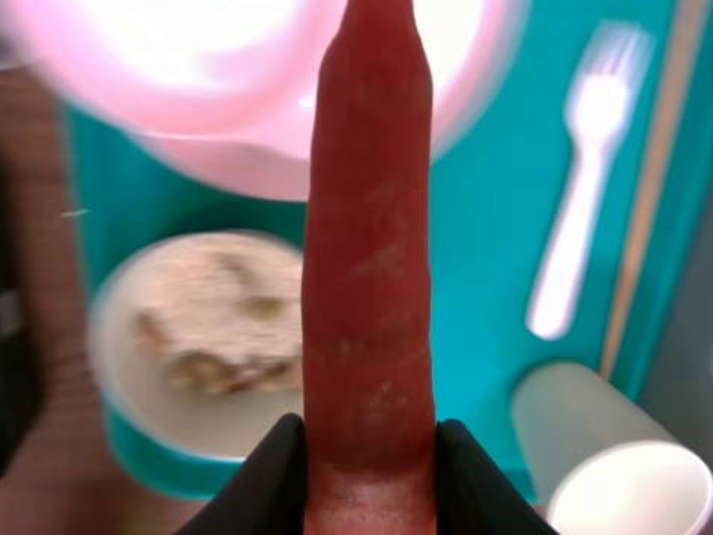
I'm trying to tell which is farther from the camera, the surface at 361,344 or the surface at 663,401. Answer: The surface at 663,401
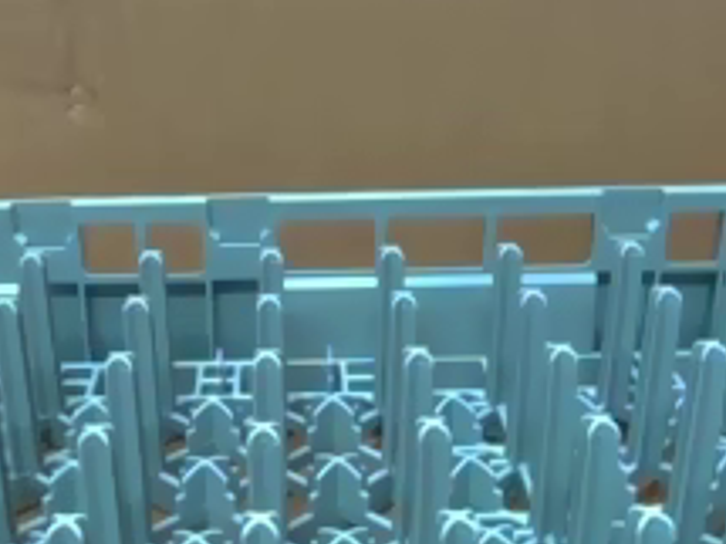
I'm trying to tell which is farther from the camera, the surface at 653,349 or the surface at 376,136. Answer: The surface at 376,136
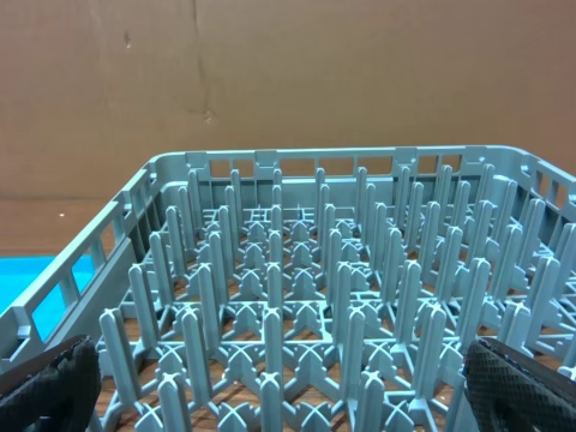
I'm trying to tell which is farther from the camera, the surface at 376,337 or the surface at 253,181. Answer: The surface at 253,181
